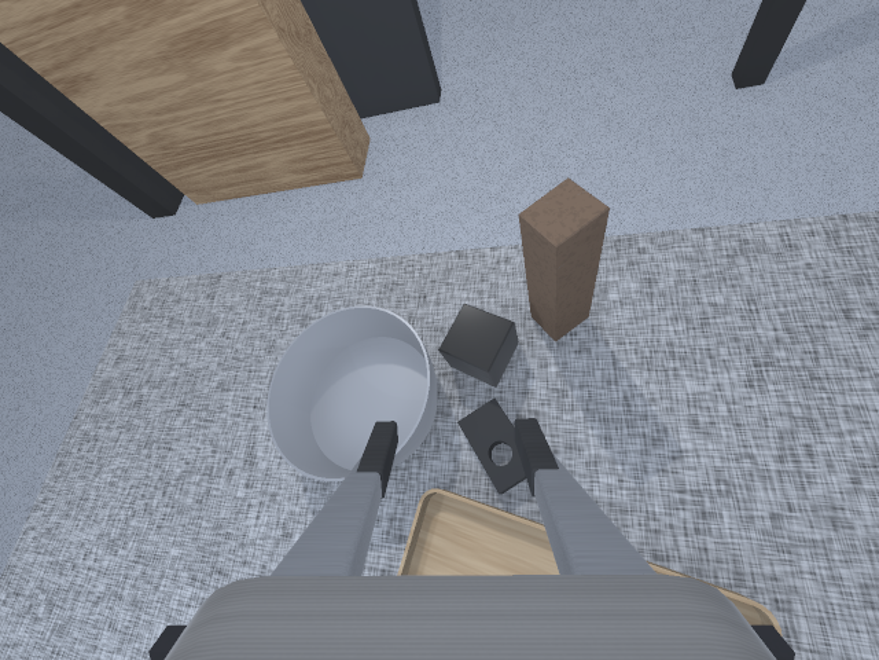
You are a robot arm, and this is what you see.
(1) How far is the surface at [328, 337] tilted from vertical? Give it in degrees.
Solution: roughly 9°
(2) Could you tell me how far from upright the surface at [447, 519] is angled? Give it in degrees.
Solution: roughly 90°
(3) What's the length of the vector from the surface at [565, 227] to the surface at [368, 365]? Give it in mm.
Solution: roughly 227 millimeters
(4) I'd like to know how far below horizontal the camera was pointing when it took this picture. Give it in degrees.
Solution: roughly 61°
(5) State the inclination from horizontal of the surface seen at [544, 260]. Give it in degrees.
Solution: roughly 90°
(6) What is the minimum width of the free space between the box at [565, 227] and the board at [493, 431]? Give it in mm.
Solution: roughly 74 millimeters
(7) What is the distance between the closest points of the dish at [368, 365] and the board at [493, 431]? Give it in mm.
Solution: roughly 21 millimeters
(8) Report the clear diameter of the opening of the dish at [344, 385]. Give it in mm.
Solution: roughly 141 millimeters
